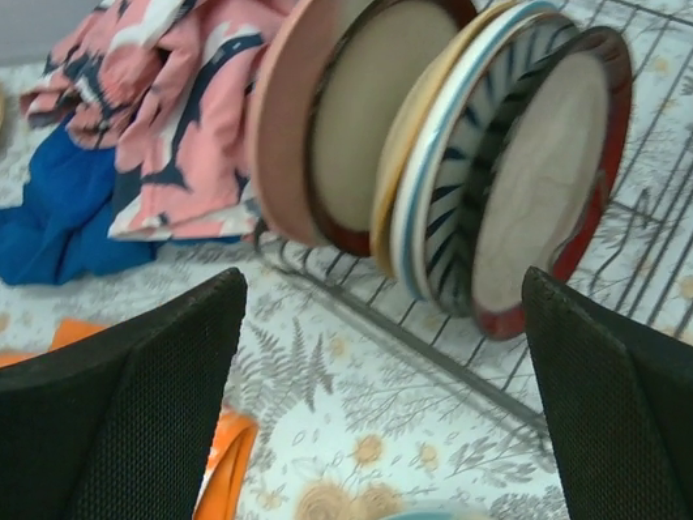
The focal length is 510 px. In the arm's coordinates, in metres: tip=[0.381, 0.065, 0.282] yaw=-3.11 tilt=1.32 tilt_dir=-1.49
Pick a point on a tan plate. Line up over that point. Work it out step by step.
Tan plate: pixel (414, 111)
Where the gripper would land: (450, 387)
Gap right in the picture ≈ 0.002 m
Gap up in the picture ≈ 0.113 m
Picture right, in the arm's axes = (cos(yaw), sin(yaw)) = (cos(-3.11), sin(-3.11)) = (-1.000, -0.032)
Picture up, in the arm's axes = (-sin(yaw), cos(yaw)) = (0.032, -1.000)
Move = gap right · picture right + gap up · picture up = 0.002 · (-1.000, -0.032) + 0.113 · (0.032, -1.000) = (0.002, -0.113) m
Goal = tip + move = (0.381, 0.065) + (0.002, -0.113) = (0.383, -0.048) m
Distance to move = √(0.002² + (-0.113)²) = 0.113 m
Lined up to begin with (within 0.02 m)? 0.113 ≥ 0.02, so no
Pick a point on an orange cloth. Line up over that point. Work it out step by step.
Orange cloth: pixel (236, 431)
Where the gripper would land: (450, 387)
Gap right in the picture ≈ -0.159 m
Gap up in the picture ≈ -0.032 m
Picture right, in the arm's axes = (cos(yaw), sin(yaw)) = (cos(-3.11), sin(-3.11)) = (-1.000, -0.032)
Picture up, in the arm's axes = (-sin(yaw), cos(yaw)) = (0.032, -1.000)
Move = gap right · picture right + gap up · picture up = -0.159 · (-1.000, -0.032) + (-0.032) · (0.032, -1.000) = (0.158, 0.037) m
Goal = tip + move = (0.381, 0.065) + (0.158, 0.037) = (0.539, 0.102) m
Distance to move = √(0.158² + 0.037²) = 0.162 m
Lined up to begin with (within 0.02 m)? 0.162 ≥ 0.02, so no
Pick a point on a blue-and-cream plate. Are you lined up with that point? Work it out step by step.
Blue-and-cream plate: pixel (509, 50)
Where the gripper would land: (450, 387)
Gap right in the picture ≈ 0.054 m
Gap up in the picture ≈ 0.158 m
Picture right, in the arm's axes = (cos(yaw), sin(yaw)) = (cos(-3.11), sin(-3.11)) = (-1.000, -0.032)
Picture up, in the arm's axes = (-sin(yaw), cos(yaw)) = (0.032, -1.000)
Move = gap right · picture right + gap up · picture up = 0.054 · (-1.000, -0.032) + 0.158 · (0.032, -1.000) = (-0.049, -0.160) m
Goal = tip + move = (0.381, 0.065) + (-0.049, -0.160) = (0.332, -0.095) m
Distance to move = √((-0.049)² + (-0.160)²) = 0.167 m
Lined up (within 0.02 m)? 0.167 ≥ 0.02, so no
